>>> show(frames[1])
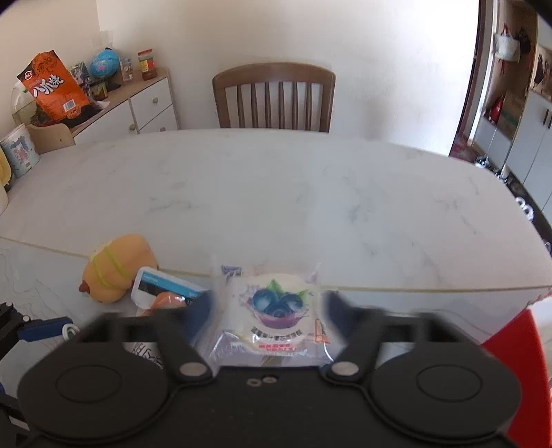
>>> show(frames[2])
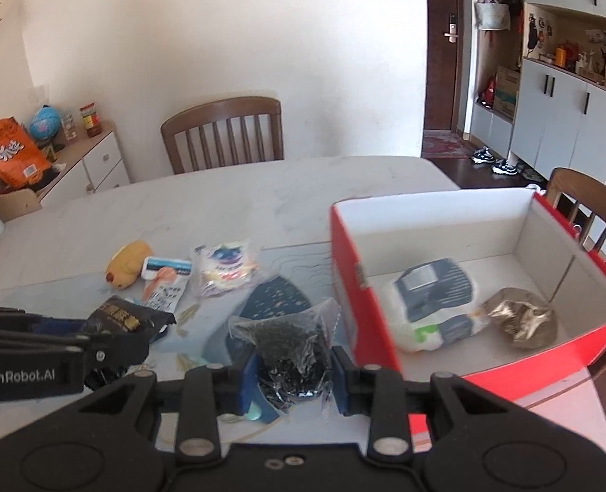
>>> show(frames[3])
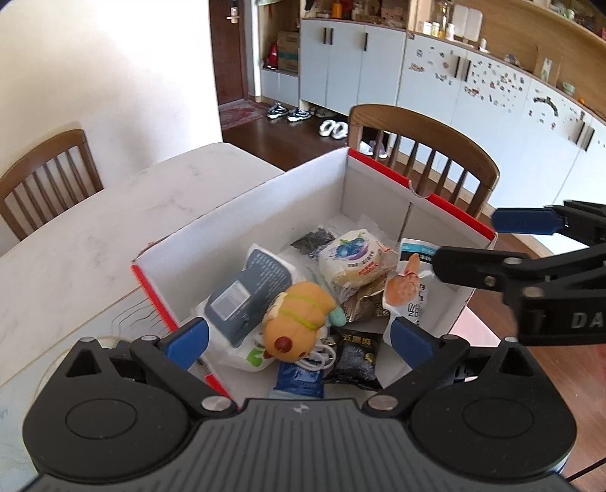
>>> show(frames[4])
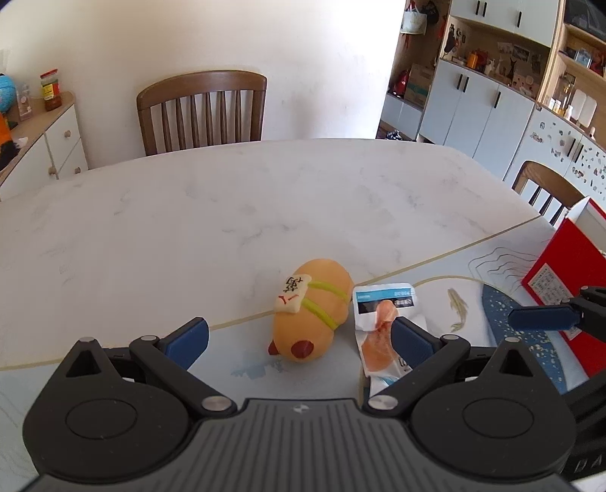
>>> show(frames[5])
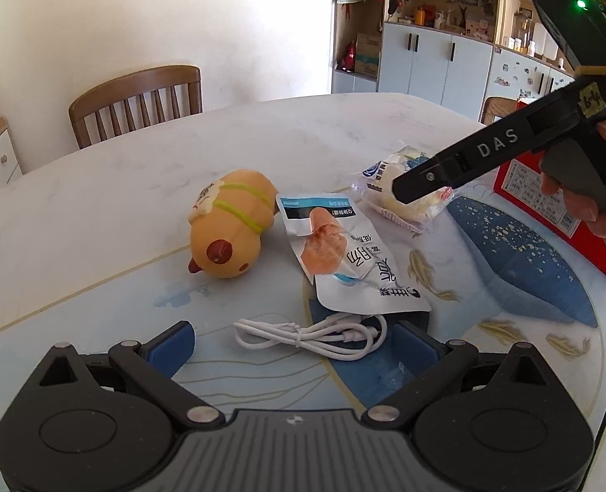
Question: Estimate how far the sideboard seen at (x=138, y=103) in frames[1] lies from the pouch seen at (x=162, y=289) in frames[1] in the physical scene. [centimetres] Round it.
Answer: 85 centimeters

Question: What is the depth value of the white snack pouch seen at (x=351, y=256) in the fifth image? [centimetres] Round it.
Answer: 18 centimeters

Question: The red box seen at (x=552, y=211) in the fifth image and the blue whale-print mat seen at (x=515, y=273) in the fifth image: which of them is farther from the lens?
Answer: the red box

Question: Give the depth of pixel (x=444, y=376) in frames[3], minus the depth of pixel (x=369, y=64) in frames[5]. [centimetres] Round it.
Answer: -229 centimeters

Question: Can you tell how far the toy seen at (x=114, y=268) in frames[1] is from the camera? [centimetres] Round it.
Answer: 18 centimeters

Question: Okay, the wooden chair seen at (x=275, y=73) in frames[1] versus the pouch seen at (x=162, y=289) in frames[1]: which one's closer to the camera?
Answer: the pouch

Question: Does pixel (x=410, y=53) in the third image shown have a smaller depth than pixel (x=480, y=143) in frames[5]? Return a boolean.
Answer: false

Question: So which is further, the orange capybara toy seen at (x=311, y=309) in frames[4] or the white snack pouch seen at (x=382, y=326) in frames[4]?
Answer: the white snack pouch

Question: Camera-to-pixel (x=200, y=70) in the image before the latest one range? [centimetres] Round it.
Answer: 79 centimeters

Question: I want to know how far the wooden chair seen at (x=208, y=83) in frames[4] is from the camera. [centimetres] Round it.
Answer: 78 centimeters

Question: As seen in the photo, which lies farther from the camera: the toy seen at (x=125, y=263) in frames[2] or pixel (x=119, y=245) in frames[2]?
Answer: pixel (x=119, y=245) in frames[2]

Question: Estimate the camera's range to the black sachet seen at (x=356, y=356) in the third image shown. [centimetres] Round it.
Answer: 23 centimeters

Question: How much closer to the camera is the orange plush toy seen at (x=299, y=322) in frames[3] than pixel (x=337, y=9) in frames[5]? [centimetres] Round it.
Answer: 211 centimeters

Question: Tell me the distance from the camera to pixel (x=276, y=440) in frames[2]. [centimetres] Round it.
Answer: 25 centimeters

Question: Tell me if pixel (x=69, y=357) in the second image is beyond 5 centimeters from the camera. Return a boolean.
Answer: true

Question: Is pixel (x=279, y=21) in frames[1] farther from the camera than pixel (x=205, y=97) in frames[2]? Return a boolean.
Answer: false

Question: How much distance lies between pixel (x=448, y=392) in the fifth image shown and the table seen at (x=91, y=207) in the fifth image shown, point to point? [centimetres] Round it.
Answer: 31 centimeters

